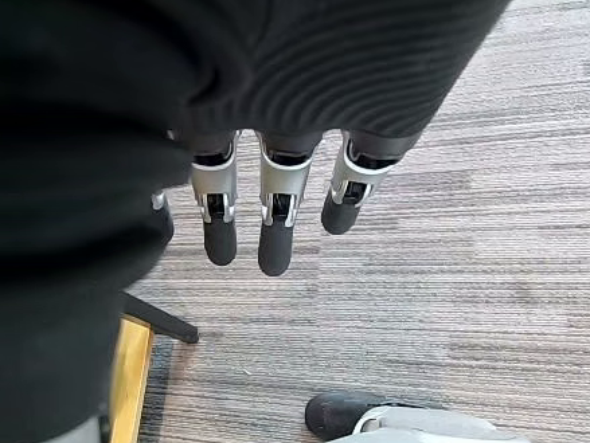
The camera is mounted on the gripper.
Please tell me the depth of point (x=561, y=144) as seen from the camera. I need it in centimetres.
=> 59.6 cm
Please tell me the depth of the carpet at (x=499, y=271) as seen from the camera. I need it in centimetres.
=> 54.3 cm
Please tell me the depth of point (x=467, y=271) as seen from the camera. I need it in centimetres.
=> 55.0 cm
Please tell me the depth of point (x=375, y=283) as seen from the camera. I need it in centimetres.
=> 56.4 cm
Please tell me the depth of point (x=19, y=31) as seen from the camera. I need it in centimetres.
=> 3.3 cm
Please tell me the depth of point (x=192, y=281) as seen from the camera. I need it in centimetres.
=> 61.9 cm
